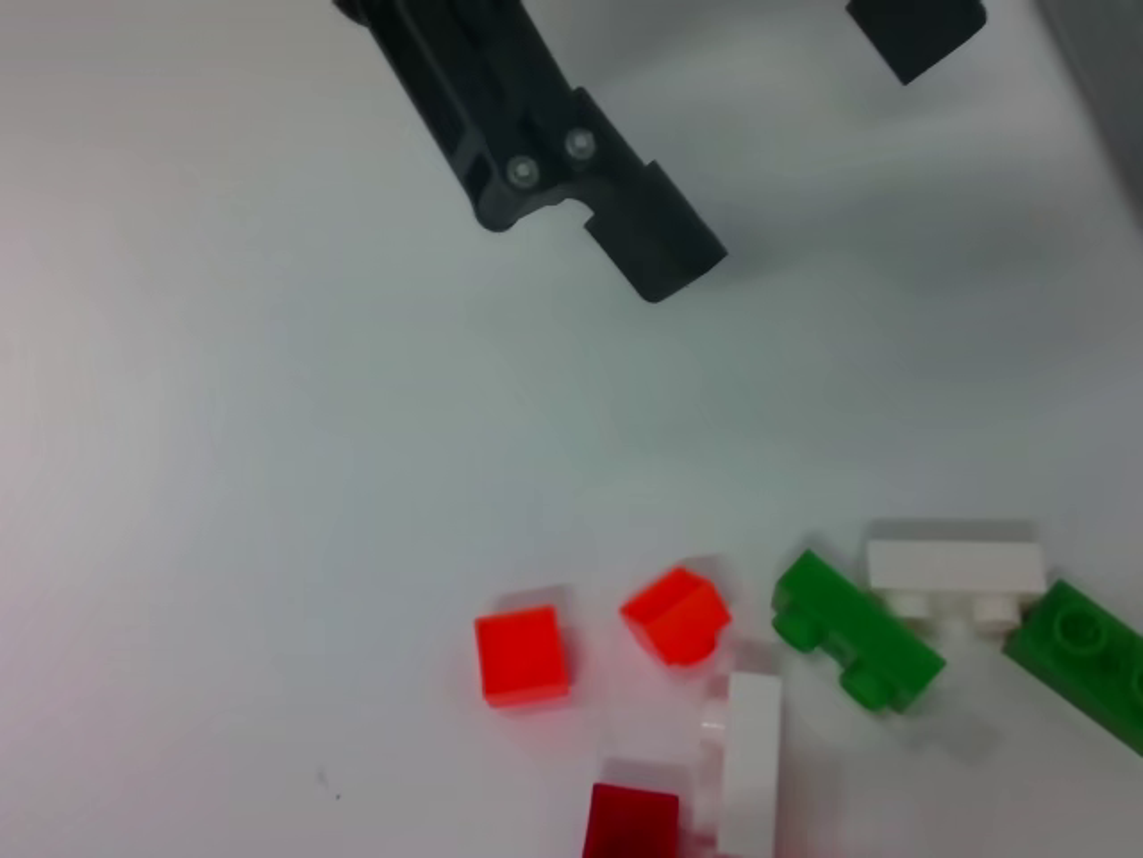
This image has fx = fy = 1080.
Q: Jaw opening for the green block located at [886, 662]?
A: 0.014 m
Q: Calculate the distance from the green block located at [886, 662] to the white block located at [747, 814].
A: 0.037 m
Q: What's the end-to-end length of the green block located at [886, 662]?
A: 0.031 m
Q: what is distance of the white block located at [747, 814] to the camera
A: 0.184 m
